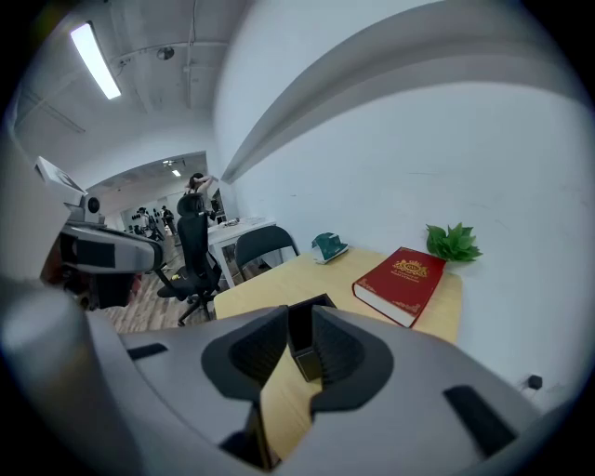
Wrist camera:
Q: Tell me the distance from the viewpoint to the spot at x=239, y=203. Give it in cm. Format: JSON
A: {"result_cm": 240}
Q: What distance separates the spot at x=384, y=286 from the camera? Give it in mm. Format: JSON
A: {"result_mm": 315}
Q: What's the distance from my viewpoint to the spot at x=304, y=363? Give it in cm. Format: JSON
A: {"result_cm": 15}
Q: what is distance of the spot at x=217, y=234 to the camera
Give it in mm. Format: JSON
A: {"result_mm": 1227}
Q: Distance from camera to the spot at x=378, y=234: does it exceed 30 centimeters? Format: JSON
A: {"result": true}
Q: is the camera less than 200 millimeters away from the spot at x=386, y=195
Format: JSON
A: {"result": false}
